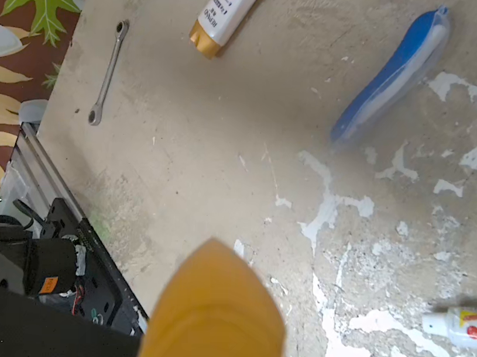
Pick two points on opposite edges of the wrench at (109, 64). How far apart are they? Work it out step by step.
True span ≈ 13.9 cm
Edges: (92, 124), (123, 20)
Apparent span = √((123 − 92)² + (124 − 20)²) = 109 px
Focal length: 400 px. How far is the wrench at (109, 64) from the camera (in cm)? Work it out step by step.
Distance from the camera = focal length × true span / apparent span = 400 × 13.9 / 109 = 51.0 cm
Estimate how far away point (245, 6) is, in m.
0.367
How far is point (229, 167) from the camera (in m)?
0.370
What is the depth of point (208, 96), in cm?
40.4
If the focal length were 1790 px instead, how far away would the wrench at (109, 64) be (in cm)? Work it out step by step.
Distance from the camera = focal length × true span / apparent span = 1790 × 13.9 / 109 = 228.3 cm
